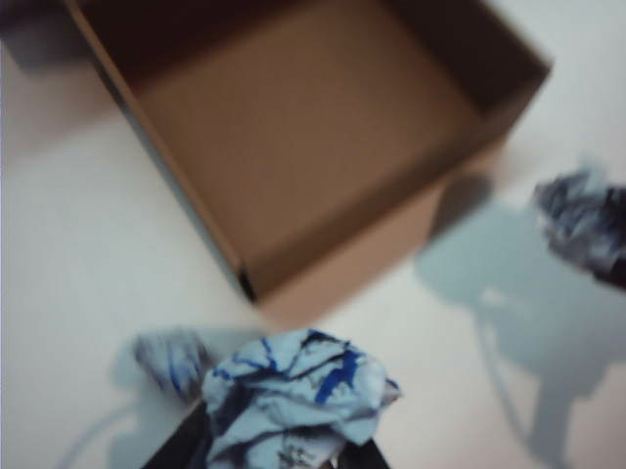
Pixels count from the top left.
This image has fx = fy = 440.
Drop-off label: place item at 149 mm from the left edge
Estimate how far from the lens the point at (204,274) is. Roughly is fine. About 0.26 meters.
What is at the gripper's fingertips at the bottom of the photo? A crumpled white and blue wad
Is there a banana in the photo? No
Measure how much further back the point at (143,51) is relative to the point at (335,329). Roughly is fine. About 0.05 meters.
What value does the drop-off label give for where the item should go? 149 mm
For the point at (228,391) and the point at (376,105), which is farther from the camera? The point at (376,105).
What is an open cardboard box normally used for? It is used for storing or carrying things.
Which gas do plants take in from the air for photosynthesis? Carbon dioxide
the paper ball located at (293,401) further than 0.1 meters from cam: Nope.
